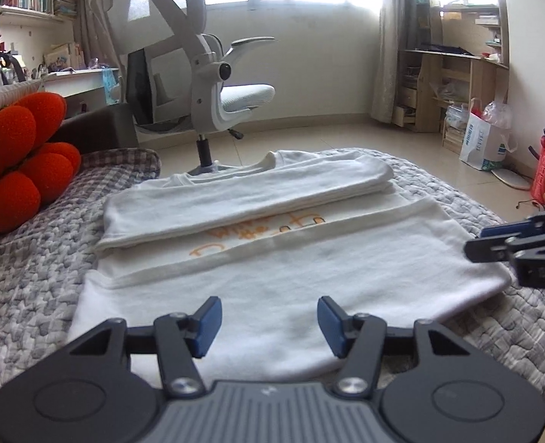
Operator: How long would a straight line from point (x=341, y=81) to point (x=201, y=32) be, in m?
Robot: 1.766 m
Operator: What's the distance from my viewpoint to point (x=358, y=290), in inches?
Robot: 8.1 in
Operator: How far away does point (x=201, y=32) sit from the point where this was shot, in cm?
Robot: 68.5 cm
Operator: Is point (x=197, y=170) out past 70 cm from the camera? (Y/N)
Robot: Y
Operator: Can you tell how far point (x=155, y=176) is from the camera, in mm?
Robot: 668 mm
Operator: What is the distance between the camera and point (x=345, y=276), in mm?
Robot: 219 mm
